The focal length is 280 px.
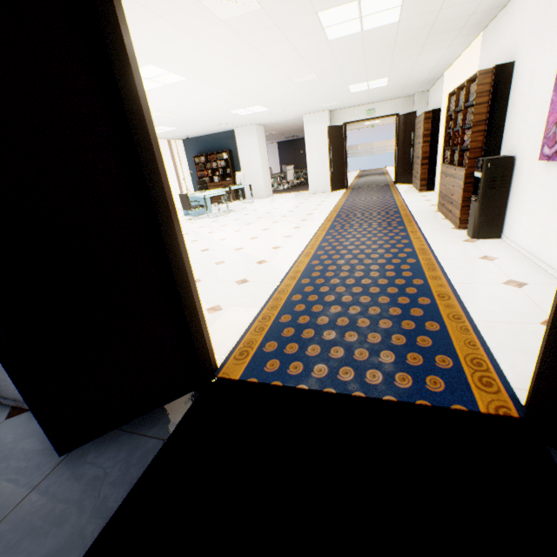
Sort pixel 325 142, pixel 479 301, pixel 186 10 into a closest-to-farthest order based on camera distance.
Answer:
pixel 479 301
pixel 186 10
pixel 325 142

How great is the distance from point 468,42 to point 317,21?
3593 mm

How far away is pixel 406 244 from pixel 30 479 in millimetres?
4601

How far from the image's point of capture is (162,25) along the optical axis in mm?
3172

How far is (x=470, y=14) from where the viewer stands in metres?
4.00

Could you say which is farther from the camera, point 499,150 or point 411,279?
point 499,150

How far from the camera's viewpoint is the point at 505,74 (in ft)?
12.1

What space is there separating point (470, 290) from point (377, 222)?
3.28 metres

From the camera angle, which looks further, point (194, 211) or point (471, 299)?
point (194, 211)

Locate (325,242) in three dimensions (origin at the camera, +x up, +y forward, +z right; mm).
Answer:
(638, 4918, 838)

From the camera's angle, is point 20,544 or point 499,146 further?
point 499,146

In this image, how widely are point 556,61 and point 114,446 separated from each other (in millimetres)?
5045

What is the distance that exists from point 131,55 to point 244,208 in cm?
924

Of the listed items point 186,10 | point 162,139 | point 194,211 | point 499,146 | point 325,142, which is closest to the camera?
point 186,10

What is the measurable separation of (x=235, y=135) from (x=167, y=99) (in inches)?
248

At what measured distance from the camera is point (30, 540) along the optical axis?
1.24 m

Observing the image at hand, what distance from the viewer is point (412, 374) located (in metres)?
1.84

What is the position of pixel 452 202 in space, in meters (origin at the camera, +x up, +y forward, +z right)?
(1.35, 4.93, 3.08)

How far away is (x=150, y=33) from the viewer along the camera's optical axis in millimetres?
3305

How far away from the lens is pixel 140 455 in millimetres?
1559

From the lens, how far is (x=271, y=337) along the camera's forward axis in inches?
96.1

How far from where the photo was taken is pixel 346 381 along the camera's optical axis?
6.08 feet

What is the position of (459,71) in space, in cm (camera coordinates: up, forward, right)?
(449, 604, 392)
